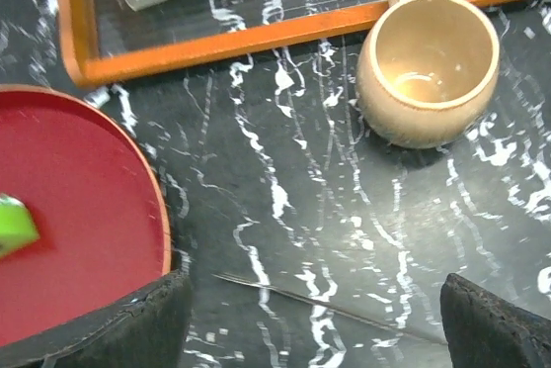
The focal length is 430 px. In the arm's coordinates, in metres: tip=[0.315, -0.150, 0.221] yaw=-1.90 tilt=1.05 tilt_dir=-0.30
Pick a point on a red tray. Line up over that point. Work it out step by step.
Red tray: pixel (16, 140)
Going straight down, the gripper lands at: (328, 296)
Error right in the image ≈ -0.284 m
Error up in the image ≈ 0.138 m
Image right, in the arm's axes = (cos(yaw), sin(yaw)) = (cos(-1.90), sin(-1.90)) = (-0.323, -0.946)
Image up, in the arm's axes = (-sin(yaw), cos(yaw)) = (0.946, -0.323)
Move = error right × image right + error up × image up = -0.284 × (-0.323, -0.946) + 0.138 × (0.946, -0.323) = (0.222, 0.224) m
Goal = tip + move = (0.315, -0.150) + (0.222, 0.224) = (0.537, 0.074) m
Distance to move = √(0.222² + 0.224²) = 0.315 m
Lined up before the move (within 0.02 m)? 0.315 ≥ 0.02, so no
